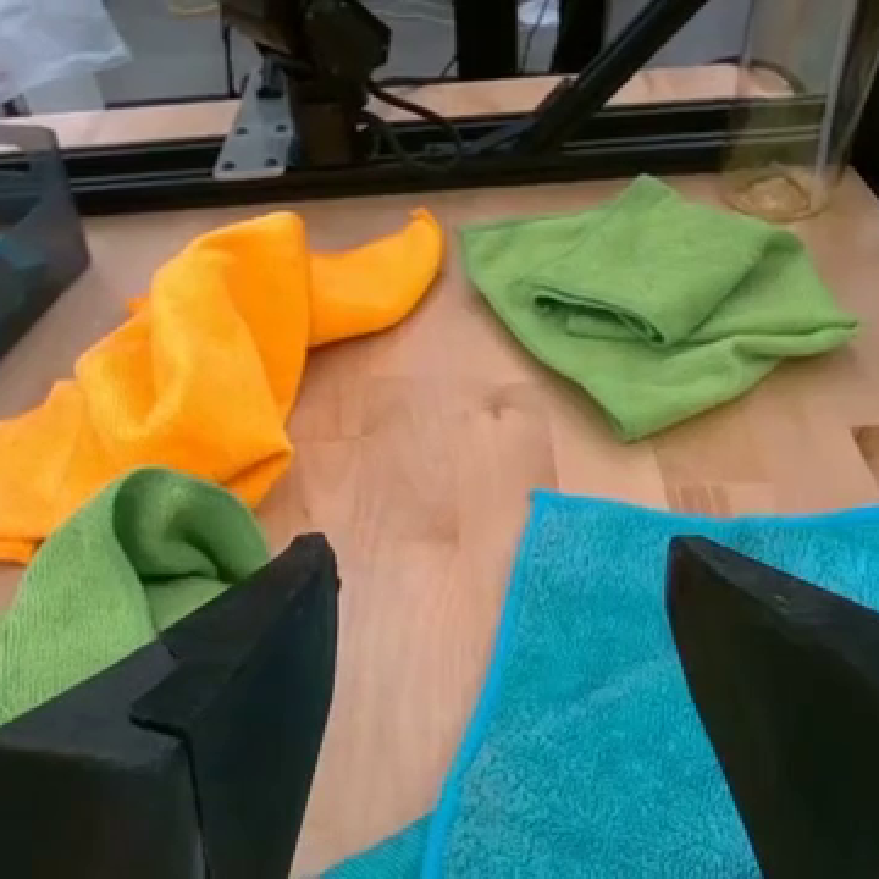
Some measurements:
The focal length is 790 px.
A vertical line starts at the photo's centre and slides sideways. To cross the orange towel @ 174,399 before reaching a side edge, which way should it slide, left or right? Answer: left
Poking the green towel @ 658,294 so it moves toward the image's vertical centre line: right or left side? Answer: right
